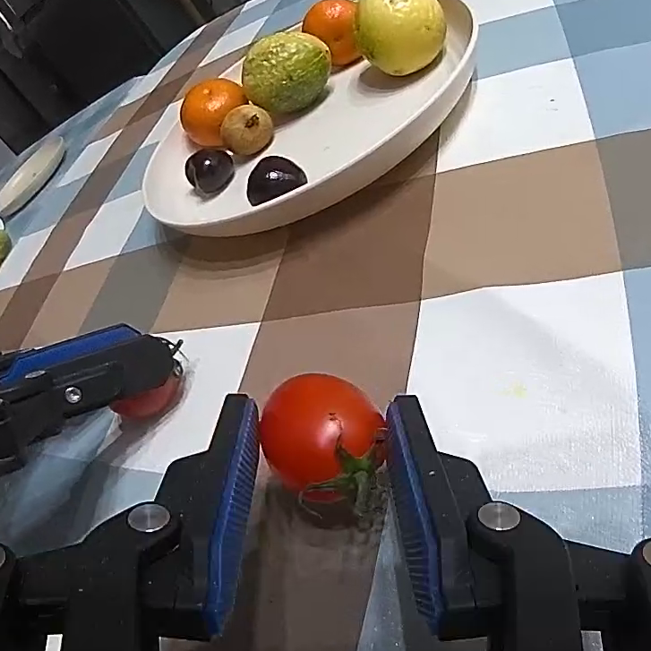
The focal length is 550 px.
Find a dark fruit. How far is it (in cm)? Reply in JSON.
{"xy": [276, 175], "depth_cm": 23.1}
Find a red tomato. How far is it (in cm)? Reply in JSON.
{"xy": [321, 434], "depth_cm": 11.3}
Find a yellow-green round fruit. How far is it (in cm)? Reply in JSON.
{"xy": [400, 26], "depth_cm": 24.1}
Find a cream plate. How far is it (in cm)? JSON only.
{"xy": [371, 119], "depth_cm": 26.0}
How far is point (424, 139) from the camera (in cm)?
21.2
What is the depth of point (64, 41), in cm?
201.0
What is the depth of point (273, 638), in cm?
12.5
